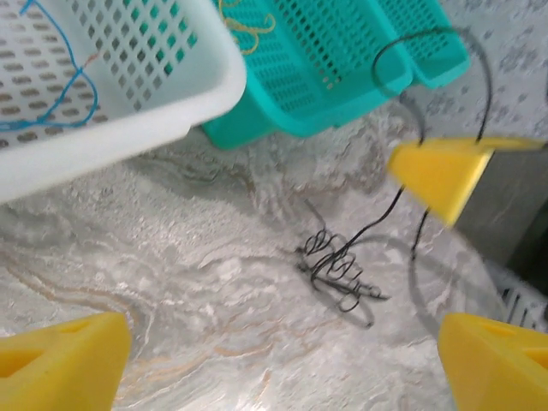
Input: From where this photo was taken, how far away is the tangled coil at (x=333, y=271)? Measure in millimeters. Digits only.
Output: 344
Input: what depth is the counter at (x=171, y=282) at
Measure in millimeters. Digits only.
Output: 241
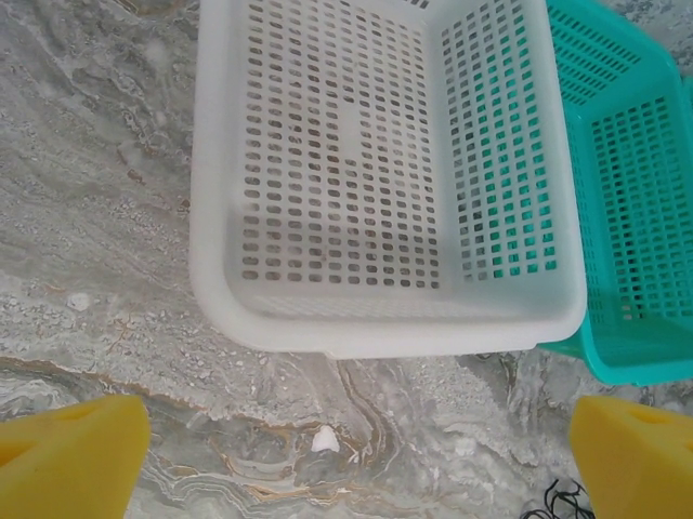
Input: From where this photo was taken, how far away is the spot at (x=453, y=145)? Measure in millimeters. Digits only.
Output: 382
Input: what depth is the spot at (x=559, y=119) at
Measure in millimeters. Digits only.
Output: 320
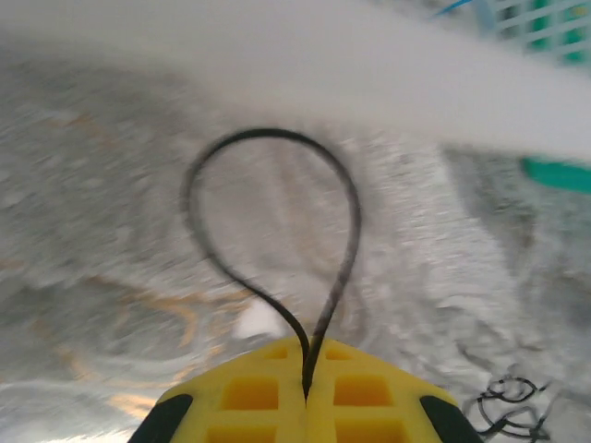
Input: From where this photo was taken, how far away is the spot at (x=17, y=189)? Measure in millimeters. Digits only.
Output: 111
Input: what depth is the spot at (x=155, y=125) at
Measure in millimeters. Digits only.
Output: 130
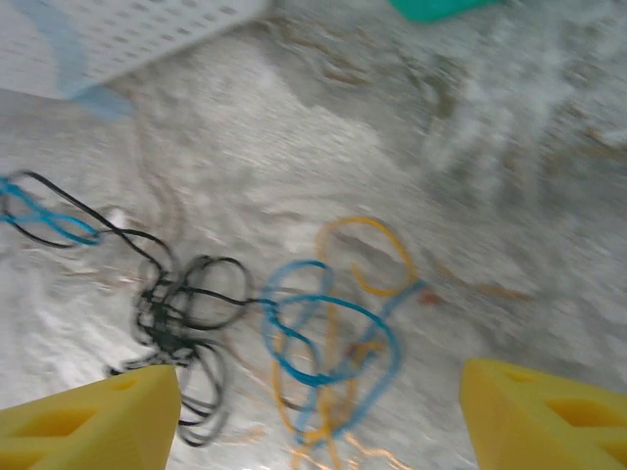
Input: From where this photo was taken, how far away is the spot at (x=581, y=199)? Measure in millimeters. Digits only.
Output: 131
Input: what depth is the spot at (x=188, y=193) at
Measure in millimeters. Digits only.
Output: 214
